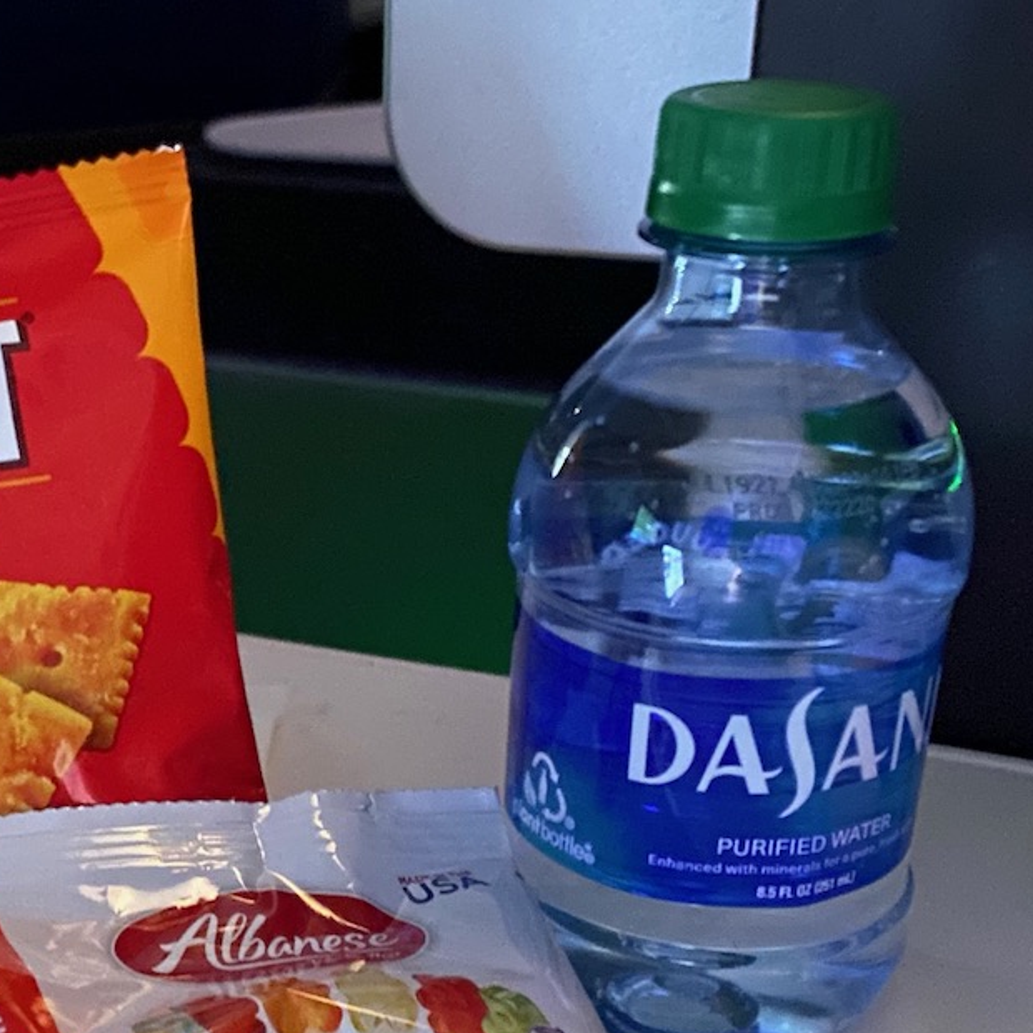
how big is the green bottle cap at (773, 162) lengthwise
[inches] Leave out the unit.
1.1
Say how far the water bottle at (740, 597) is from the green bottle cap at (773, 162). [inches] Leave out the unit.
3.7
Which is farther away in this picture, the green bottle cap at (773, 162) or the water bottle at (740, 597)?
water bottle
